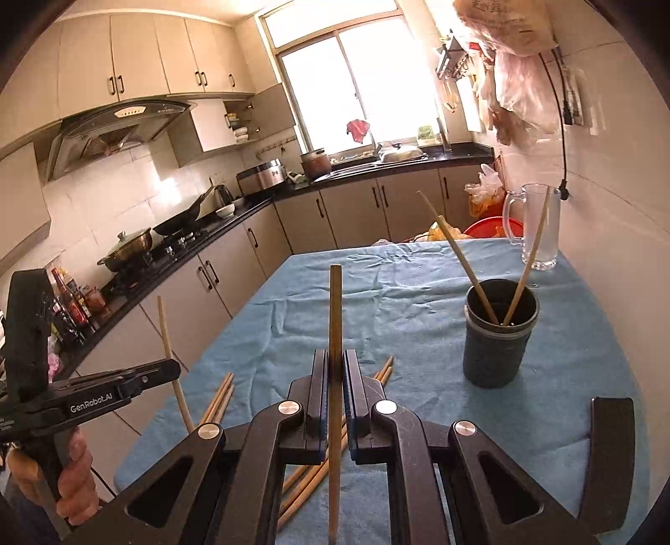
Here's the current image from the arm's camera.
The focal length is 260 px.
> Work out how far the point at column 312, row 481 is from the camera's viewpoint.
Measured from the camera, the point at column 312, row 481 is 0.21m away.
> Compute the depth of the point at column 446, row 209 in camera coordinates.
From the lens, the point at column 446, row 209 is about 1.33m away.
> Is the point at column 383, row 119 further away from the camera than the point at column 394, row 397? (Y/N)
Y
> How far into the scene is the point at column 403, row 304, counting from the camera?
The estimated depth of the point at column 403, row 304 from the camera is 0.41m.
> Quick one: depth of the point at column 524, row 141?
The point at column 524, row 141 sits 0.61m from the camera.
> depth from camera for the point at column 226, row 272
The camera's distance to the point at column 226, row 272 comes out to 1.28m.
